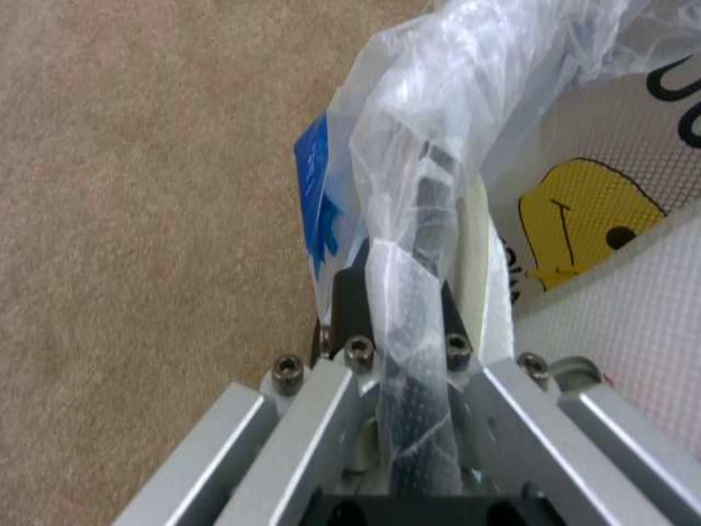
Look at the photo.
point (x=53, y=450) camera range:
0.307 meters.
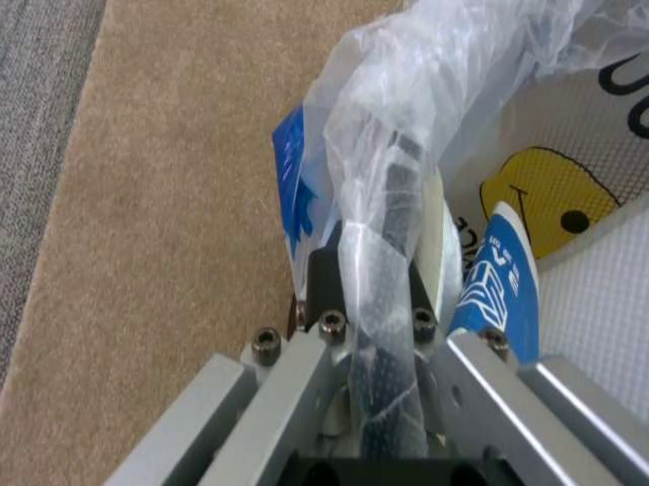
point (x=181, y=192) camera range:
0.395 meters.
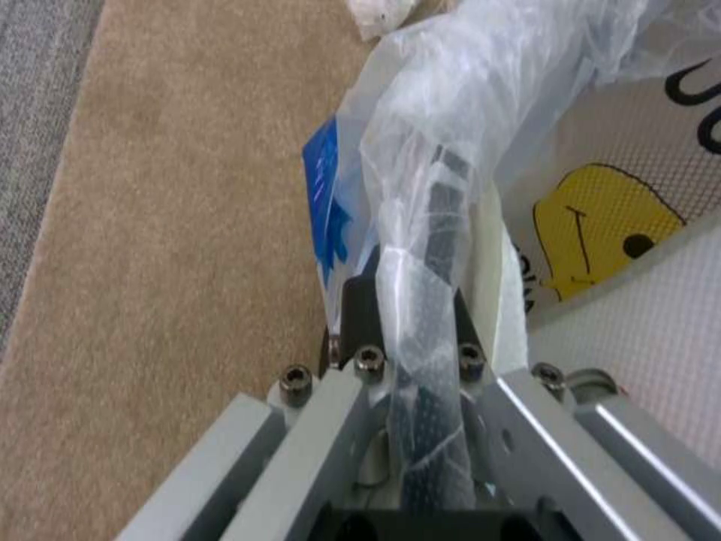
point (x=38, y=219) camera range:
0.383 meters.
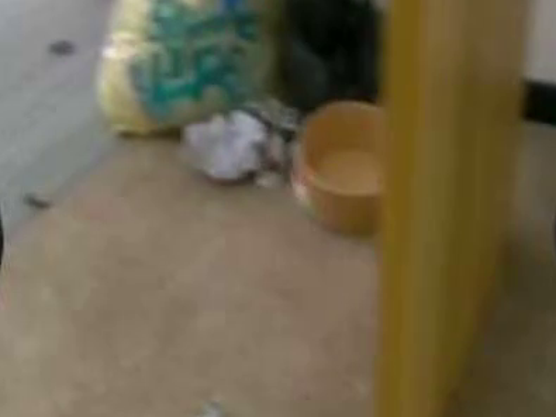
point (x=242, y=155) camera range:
0.939 meters.
